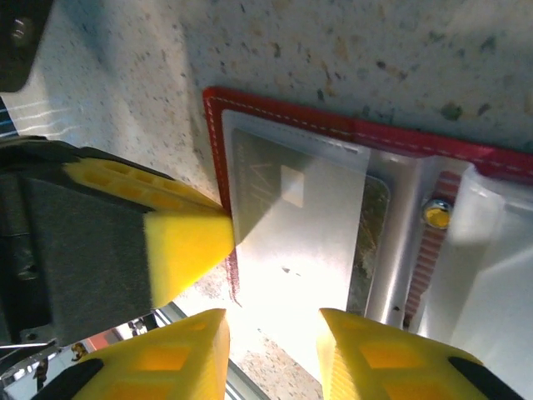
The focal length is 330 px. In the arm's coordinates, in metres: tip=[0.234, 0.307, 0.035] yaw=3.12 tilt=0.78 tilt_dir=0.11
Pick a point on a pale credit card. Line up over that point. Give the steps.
Pale credit card: pixel (299, 242)
Spot straight below the gripper: (311, 290)
Offset right in the picture ≈ -0.005 m
Offset up in the picture ≈ 0.016 m
Picture right, in the arm's axes = (cos(yaw), sin(yaw)) = (cos(3.12), sin(3.12)) = (-1.000, 0.022)
Picture up, in the arm's axes = (-sin(yaw), cos(yaw)) = (-0.022, -1.000)
Move = offset right × picture right + offset up × picture up = -0.005 × (-1.000, 0.022) + 0.016 × (-0.022, -1.000) = (0.005, -0.016) m
Target = tip + move = (0.234, 0.307) + (0.005, -0.016) = (0.239, 0.291) m
Length of the move = √(0.005² + (-0.016)²) = 0.017 m
Lined up to begin with (within 0.02 m)? 0.017 < 0.02, so yes
